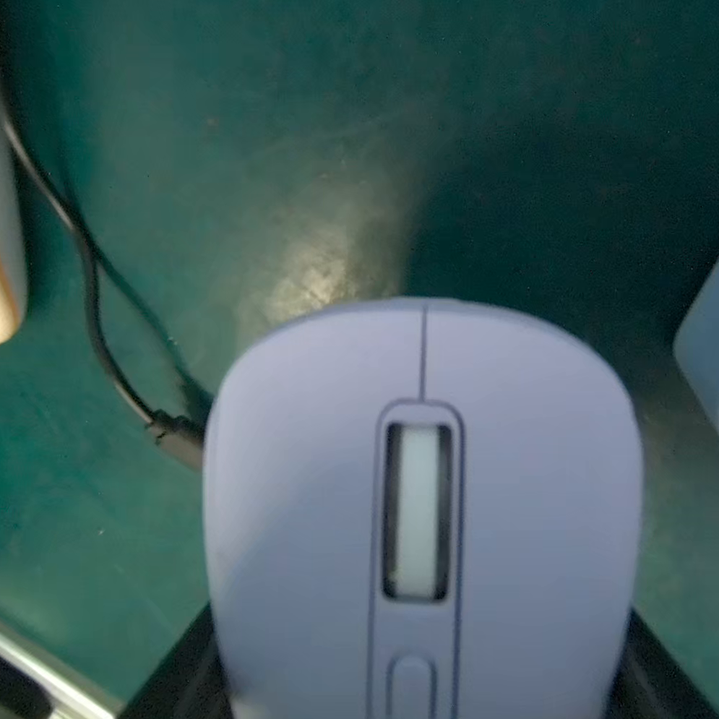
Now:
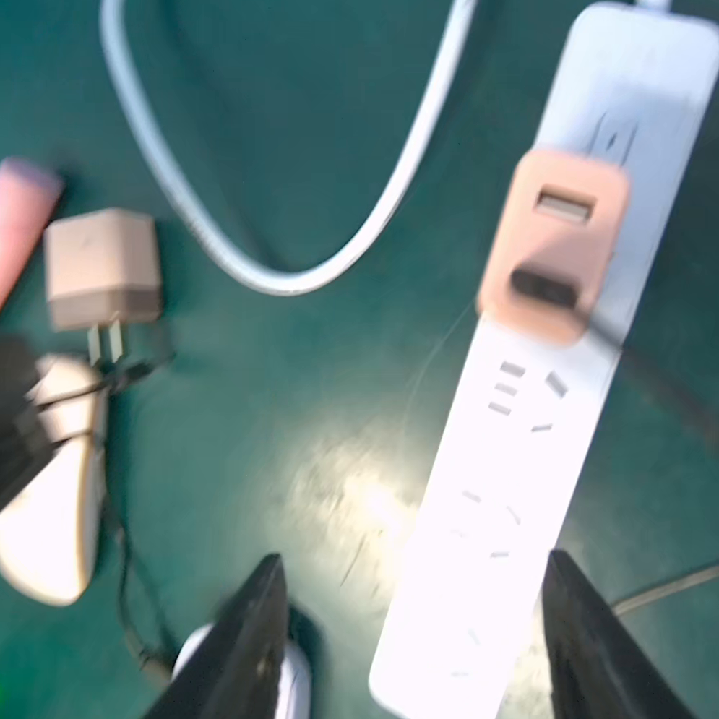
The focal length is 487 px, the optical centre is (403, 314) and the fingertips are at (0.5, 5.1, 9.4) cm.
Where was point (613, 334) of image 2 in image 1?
out of view
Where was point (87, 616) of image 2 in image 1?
[36, 372]
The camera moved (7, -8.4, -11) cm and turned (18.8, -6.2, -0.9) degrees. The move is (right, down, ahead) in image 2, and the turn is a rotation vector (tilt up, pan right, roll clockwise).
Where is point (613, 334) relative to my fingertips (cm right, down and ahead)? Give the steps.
Same point in image 1: out of view, so can't triangulate
Estimated depth ≈ 14.8 cm
Right of the camera = (x - centre x) · depth / focal length = (613 - 403) · 14.8 / 487 = 6.4 cm
Down from the camera = (y - centre y) · depth / focal length = (334 - 314) · 14.8 / 487 = 0.6 cm
Offset = (right, down, depth) - fingertips = (6.4, 0.6, 14.8) - (0.5, 5.1, 9.4) = (5.9, -4.5, 5.4) cm
Between the fingers? no
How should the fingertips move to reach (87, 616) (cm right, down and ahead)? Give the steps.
Same point in image 1: (36, 372)
Lens distortion: small, but non-square pixels can throw off triangulation
Estimated depth ≈ 24.7 cm
Right of the camera ≈ -16.1 cm
Down from the camera ≈ 14.4 cm
Offset = (right, down, depth) - fingertips = (-16.1, 14.4, 24.7) - (0.5, 5.1, 9.4) = (-16.6, 9.3, 15.3) cm
Between the fingers? no
